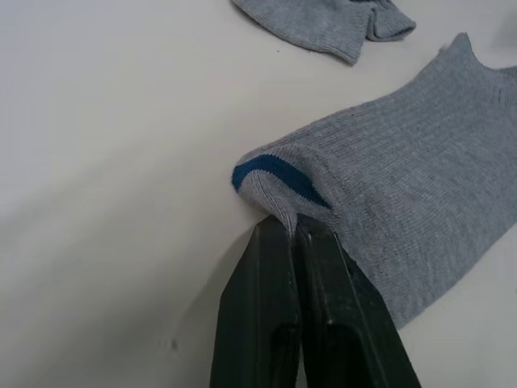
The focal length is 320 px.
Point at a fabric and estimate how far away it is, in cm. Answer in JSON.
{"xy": [408, 171], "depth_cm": 11.3}
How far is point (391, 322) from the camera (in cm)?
6.0
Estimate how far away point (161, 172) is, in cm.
10.4
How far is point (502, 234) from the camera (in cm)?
11.6
